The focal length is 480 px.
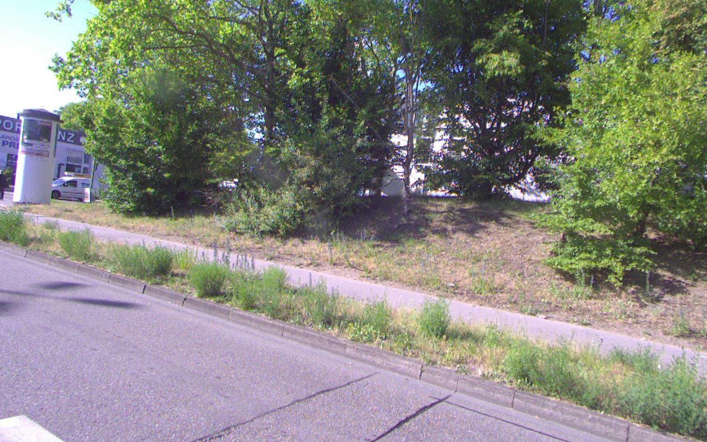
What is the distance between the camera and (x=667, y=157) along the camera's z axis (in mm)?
8058

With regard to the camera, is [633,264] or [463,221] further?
[463,221]

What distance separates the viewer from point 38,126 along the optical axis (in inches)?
845

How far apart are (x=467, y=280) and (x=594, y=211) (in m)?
3.28

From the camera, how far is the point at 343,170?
48.7ft

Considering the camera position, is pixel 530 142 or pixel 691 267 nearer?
pixel 691 267

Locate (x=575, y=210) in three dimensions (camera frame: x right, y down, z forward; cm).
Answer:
(472, -21, 1001)

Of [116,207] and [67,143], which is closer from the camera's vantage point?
[116,207]

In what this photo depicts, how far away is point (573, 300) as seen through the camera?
909 cm

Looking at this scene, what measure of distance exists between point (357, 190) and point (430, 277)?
6.02 meters

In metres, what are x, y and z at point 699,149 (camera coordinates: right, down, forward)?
(6.44, -1.29, 8.72)

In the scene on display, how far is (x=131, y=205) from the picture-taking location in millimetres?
17586

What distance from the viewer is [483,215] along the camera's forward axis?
13794 millimetres

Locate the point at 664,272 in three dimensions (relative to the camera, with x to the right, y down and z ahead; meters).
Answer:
(6.44, 1.02, 9.69)

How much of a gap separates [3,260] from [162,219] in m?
7.43

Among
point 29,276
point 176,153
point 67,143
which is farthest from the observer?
point 67,143

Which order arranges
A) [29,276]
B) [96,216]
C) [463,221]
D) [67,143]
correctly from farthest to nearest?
[67,143] > [96,216] > [463,221] > [29,276]

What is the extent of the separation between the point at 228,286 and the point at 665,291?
8131 mm

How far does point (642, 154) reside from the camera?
978 centimetres

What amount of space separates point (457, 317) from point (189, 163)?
1261 centimetres

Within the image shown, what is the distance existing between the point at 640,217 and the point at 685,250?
2.47 m

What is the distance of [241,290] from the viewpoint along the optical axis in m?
7.33

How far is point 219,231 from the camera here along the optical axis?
1516 cm
